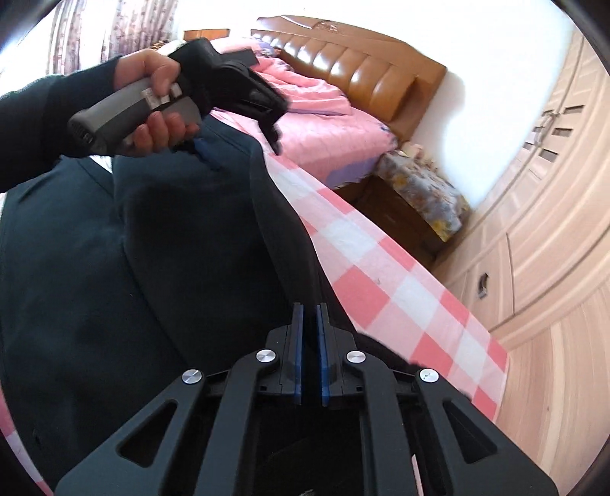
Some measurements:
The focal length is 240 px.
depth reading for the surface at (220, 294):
18.4 centimeters
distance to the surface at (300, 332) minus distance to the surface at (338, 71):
-109.1 centimeters
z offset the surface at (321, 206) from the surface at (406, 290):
5.2 centimeters
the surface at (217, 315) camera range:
17.2 centimeters
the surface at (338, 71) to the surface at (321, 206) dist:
143.2 centimeters
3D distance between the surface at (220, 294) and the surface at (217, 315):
1.9 centimeters
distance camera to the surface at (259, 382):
6.8 centimeters
